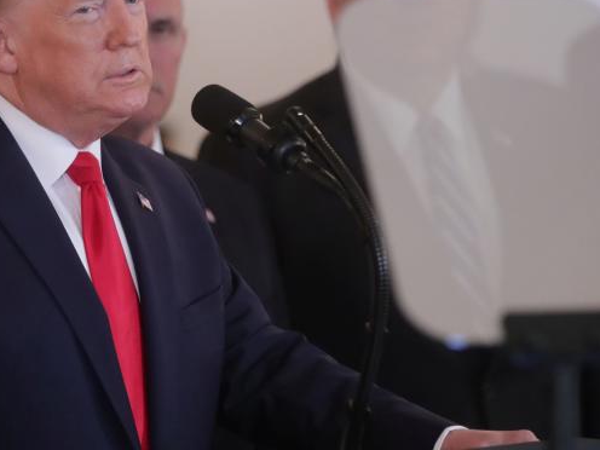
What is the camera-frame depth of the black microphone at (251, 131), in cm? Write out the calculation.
Opposite edges: (196, 94), (313, 165)
True size parallel to the image plane ≈ 16.7 cm
Apparent size = √((313 − 196)² + (165 − 94)²) = 137 px
Focal length ≈ 3830 px
Depth = focal length × true size / apparent size = 3830 × 16.7 / 137 = 466.9 cm
